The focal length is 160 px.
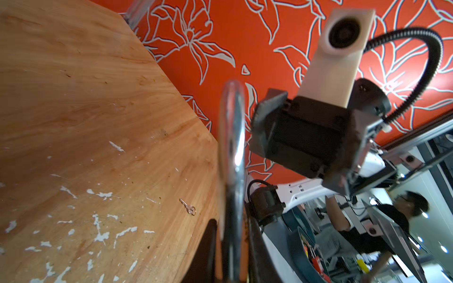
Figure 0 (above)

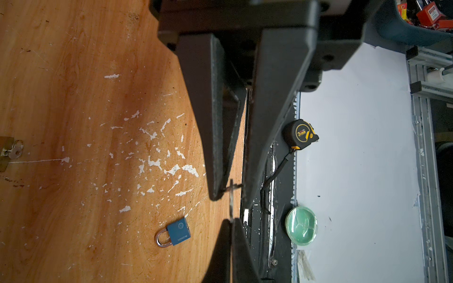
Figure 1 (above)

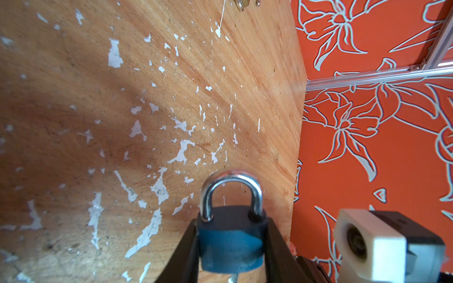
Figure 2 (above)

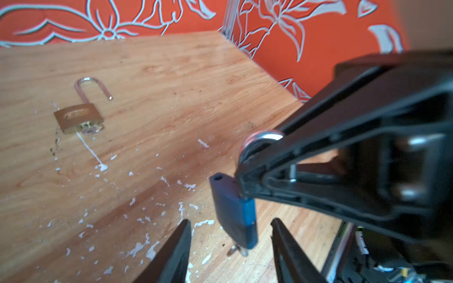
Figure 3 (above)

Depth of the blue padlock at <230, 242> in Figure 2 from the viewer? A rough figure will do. approximately 8 centimeters
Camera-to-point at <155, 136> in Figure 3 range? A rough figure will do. approximately 32 centimeters
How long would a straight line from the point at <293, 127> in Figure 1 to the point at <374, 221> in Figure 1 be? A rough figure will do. approximately 32 centimeters
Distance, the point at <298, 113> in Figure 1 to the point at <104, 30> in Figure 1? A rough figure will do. approximately 48 centimeters
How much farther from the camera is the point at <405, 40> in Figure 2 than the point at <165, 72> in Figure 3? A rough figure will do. 8 centimeters
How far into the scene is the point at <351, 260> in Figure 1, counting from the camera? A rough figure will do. approximately 38 centimeters
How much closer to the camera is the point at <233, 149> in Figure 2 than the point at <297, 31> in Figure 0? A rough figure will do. 33 centimeters
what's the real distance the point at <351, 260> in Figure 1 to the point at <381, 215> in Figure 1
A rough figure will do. approximately 14 centimeters
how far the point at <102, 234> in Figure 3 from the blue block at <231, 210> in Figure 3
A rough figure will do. approximately 23 centimeters
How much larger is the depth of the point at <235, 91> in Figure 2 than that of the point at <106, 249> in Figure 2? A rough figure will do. approximately 14 centimeters
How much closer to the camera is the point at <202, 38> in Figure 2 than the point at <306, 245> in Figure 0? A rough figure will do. 49 centimeters
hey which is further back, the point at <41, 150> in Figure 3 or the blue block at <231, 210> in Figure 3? the point at <41, 150> in Figure 3
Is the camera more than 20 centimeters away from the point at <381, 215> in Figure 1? yes
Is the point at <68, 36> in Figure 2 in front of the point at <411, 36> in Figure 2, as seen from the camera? yes
